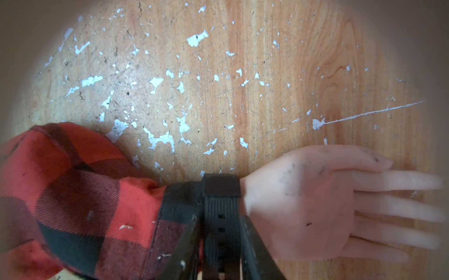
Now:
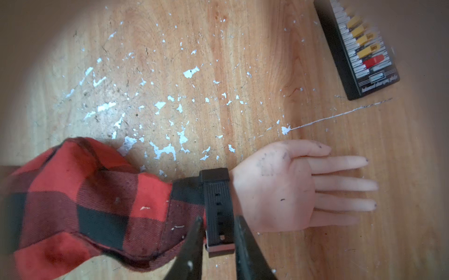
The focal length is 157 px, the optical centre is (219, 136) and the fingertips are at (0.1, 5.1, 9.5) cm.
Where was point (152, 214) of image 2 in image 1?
[135, 235]
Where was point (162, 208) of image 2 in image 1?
[147, 230]
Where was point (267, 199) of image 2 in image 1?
[289, 223]
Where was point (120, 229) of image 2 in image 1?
[91, 254]
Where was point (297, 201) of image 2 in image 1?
[329, 227]
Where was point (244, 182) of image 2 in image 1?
[260, 199]
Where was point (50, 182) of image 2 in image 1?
[8, 185]
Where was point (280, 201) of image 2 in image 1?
[306, 226]
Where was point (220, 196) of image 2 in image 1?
[225, 219]
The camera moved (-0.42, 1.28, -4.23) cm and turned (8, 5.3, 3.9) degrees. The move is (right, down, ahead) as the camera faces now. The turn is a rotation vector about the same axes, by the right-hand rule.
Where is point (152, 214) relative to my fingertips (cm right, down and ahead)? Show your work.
In image 1: (135, 235)
Lens distortion: small
Corrected for the turn = (135, 235) rotated by (-8, -5.3, -3.9) degrees = (113, 284)
Parallax in y = 284 − 214 = 70 px
Pixels from centre = 284 − 136 = 148 px
Depth = (focal length × move down − pixels from centre × move ahead) / parallax = (157 × 1.28 − 148 × (-4.23)) / 70 = (200.96 − (-626.04)) / 70 = 827 / 70 = 11.8 cm
Right of the camera ≈ -5.0 cm
Down from the camera ≈ 5.4 cm
From the fingertips = (right, down, depth) − fingertips = (-5.0, 5.4, 11.8) − (0.1, 5.1, 9.5) = (-5.1, 0.3, 2.3) cm
If I closed now, would that point be between the fingertips? no
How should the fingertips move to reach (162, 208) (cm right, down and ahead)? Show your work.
In image 1: (147, 230)
Lens distortion: small
Corrected for the turn = (147, 230) rotated by (-8, -5.3, -3.9) degrees = (128, 275)
Parallax in y = 275 − 208 = 67 px
Pixels from centre = 275 − 136 = 139 px
Depth = (focal length × move down − pixels from centre × move ahead) / parallax = (157 × 1.28 − 139 × (-4.23)) / 67 = (200.96 − (-587.97)) / 67 = 788.93 / 67 = 11.8 cm
Right of the camera ≈ -4.3 cm
Down from the camera ≈ 5.0 cm
From the fingertips = (right, down, depth) − fingertips = (-4.3, 5.0, 11.8) − (0.1, 5.1, 9.5) = (-4.4, -0.1, 2.3) cm
If I closed now, would that point be between the fingertips? no
